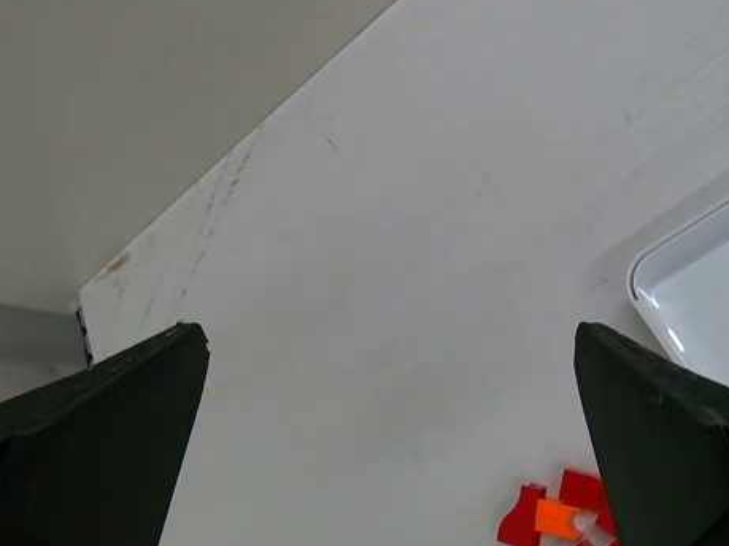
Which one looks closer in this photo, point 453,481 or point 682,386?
point 682,386

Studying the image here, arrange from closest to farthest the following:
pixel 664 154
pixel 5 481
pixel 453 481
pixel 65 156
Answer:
pixel 5 481 → pixel 664 154 → pixel 453 481 → pixel 65 156

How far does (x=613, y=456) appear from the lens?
0.391ft

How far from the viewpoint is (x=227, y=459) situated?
0.453m

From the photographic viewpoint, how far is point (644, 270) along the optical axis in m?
0.299

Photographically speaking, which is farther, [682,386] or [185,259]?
[185,259]

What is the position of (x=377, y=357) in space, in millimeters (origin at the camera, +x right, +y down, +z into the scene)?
(9, 55, 405)

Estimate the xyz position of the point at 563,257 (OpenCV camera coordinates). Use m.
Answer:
(0.115, -0.009, 0.352)

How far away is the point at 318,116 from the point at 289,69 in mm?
42

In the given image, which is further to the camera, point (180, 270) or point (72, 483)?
point (180, 270)

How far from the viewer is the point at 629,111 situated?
349mm

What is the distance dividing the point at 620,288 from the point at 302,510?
0.245 m

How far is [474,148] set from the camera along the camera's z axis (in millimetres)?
401

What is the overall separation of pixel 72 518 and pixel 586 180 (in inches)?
12.77

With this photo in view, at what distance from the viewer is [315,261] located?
45.0 cm

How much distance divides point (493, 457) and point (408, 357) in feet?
0.266

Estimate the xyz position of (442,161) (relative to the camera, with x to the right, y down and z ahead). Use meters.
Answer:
(0.052, -0.075, 0.412)

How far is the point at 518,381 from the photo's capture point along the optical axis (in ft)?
1.149

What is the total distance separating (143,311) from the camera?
0.539m

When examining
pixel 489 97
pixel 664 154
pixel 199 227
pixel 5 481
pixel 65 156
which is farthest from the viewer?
pixel 199 227

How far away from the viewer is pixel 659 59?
346 millimetres

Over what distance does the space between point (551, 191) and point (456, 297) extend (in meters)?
0.086

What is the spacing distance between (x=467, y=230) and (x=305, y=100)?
0.186 metres
